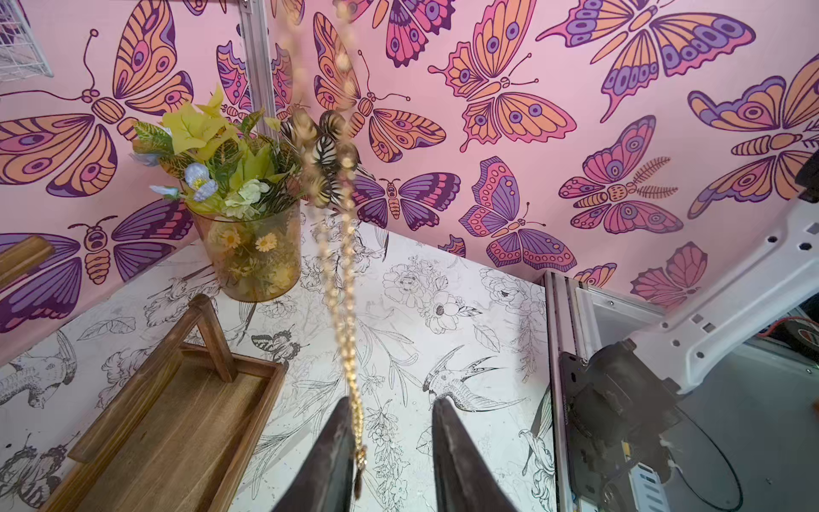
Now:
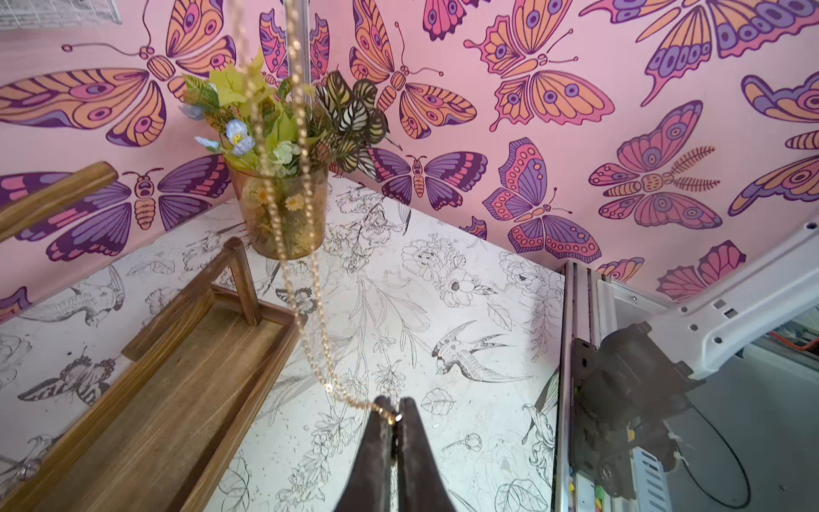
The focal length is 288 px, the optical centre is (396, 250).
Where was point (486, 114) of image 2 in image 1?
[455, 135]
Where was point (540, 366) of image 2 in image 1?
[532, 386]
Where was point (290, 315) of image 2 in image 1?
[269, 367]
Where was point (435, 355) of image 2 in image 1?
[426, 389]
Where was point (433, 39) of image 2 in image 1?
[397, 65]
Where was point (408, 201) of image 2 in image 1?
[385, 224]
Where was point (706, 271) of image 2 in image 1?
[674, 271]
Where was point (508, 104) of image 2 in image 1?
[476, 125]
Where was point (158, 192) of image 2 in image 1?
[112, 242]
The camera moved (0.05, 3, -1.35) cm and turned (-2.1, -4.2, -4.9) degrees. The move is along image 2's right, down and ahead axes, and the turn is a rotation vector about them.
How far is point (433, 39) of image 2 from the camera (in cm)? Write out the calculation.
Match in image 1: (397, 65)
Lens distortion: small, but non-square pixels can throw off triangulation
Depth by eye ≈ 54.7 cm
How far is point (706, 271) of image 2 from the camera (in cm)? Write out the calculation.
Match in image 1: (674, 271)
Lens distortion: small
Without the rotation = (674, 271) rotated by (2.1, 4.2, 4.9) degrees = (714, 288)
Parallax in y = 288 − 271 = 17 px
Pixels from centre = 288 − 250 = 38 px
Depth = (focal length × move down − pixels from centre × move ahead) / parallax = (288 × 3 − 38 × (-1.35)) / 17 = (864 − (-51.3)) / 17 = 915.3 / 17 = 53.8 cm
